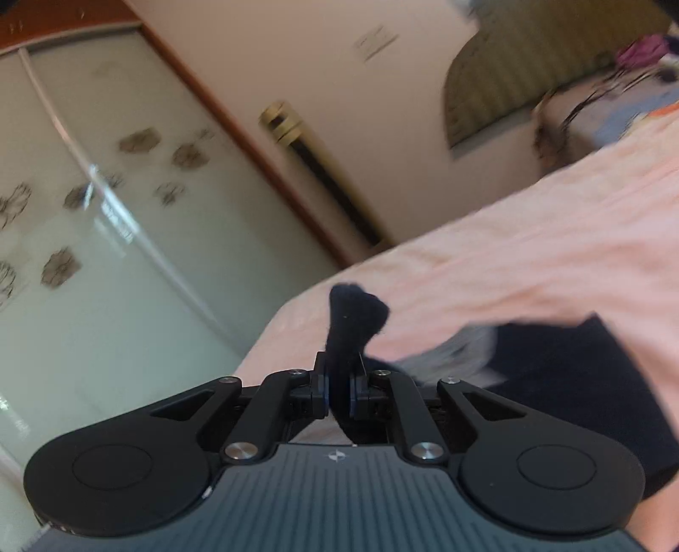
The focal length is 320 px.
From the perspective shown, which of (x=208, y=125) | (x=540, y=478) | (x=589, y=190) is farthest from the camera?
(x=208, y=125)

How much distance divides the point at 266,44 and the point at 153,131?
2.022ft

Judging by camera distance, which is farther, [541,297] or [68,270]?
[68,270]

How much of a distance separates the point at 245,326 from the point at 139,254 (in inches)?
16.88

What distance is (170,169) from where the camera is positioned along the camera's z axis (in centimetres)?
104.5

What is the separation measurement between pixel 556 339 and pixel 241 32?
1.583m

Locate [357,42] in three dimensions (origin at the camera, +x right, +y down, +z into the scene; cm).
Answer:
(8.0, -94.2, 96.3)

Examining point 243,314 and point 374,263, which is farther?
point 243,314

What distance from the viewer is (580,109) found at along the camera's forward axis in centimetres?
54.8

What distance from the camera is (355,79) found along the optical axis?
105.6 cm

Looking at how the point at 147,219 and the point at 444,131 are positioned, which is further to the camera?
the point at 444,131

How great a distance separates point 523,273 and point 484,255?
3.31 inches

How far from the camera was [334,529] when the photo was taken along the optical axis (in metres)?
0.037

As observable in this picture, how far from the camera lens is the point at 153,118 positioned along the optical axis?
105.3 cm

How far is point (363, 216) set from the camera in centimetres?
117.7

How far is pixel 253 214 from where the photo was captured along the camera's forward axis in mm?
1302

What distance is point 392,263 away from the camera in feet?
1.802

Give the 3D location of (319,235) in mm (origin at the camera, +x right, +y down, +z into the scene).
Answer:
(-84, -236, 1531)

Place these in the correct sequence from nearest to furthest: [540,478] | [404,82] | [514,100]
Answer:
[540,478], [514,100], [404,82]

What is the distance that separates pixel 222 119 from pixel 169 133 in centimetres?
31.4

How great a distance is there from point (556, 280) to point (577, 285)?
25 mm

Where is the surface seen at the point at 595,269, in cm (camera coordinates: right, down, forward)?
(23.5, -1.3, 21.6)

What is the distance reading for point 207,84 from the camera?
1249 millimetres
